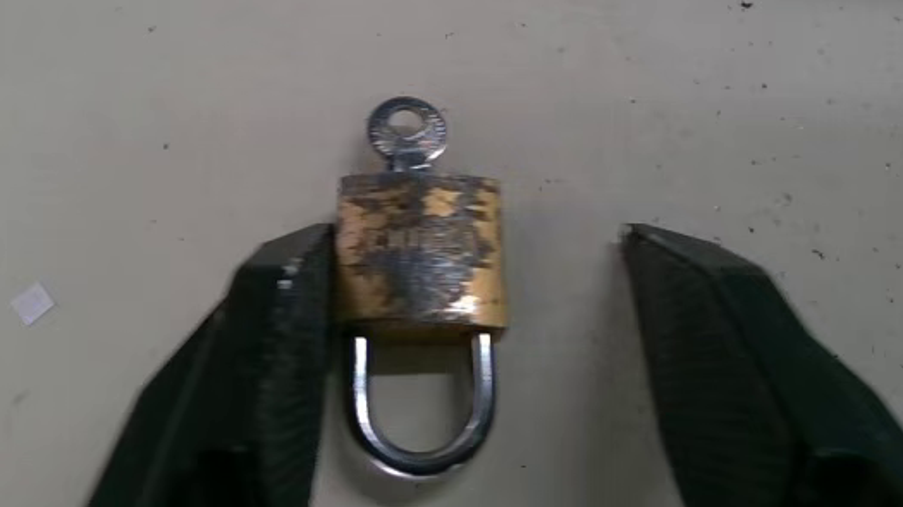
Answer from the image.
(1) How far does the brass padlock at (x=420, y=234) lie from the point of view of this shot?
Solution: 9.3 centimetres
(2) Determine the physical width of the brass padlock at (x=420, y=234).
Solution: 2.2 centimetres
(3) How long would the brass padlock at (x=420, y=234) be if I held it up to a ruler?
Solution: 5.6 centimetres
